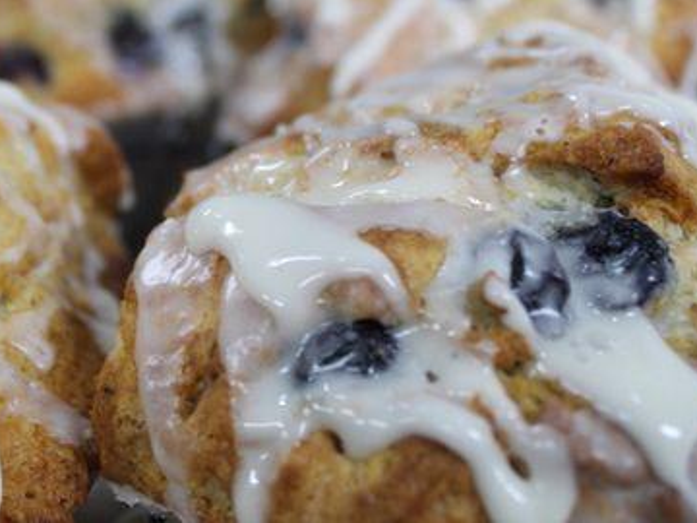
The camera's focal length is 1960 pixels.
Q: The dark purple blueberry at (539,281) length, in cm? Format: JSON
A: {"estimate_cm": 1.3}
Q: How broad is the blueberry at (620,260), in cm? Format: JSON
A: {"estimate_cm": 1.2}
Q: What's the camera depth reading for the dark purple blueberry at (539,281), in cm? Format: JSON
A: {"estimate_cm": 23.2}
